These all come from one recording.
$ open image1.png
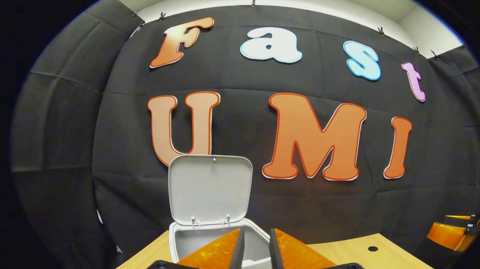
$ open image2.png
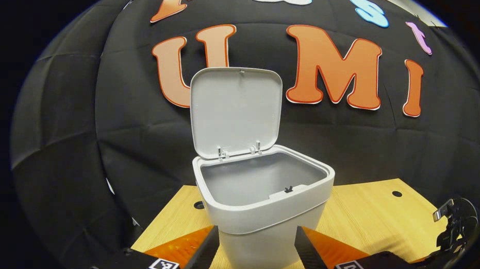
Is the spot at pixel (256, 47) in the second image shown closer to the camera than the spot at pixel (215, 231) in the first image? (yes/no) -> No
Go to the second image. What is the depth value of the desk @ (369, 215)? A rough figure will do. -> 392 mm
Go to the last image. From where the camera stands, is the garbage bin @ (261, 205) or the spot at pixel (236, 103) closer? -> The garbage bin @ (261, 205)
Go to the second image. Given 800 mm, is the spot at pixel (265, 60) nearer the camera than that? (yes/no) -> Yes
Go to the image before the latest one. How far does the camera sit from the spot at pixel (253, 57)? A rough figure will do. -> 557 mm
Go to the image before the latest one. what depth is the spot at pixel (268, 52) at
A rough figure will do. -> 551 mm
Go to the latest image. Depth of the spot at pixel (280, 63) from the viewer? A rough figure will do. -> 467 mm
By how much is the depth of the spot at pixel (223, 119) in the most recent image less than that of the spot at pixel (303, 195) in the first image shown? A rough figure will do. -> 181 mm
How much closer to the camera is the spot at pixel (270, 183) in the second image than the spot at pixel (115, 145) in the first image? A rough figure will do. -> 136 mm
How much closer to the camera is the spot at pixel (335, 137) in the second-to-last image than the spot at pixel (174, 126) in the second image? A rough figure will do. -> 102 mm
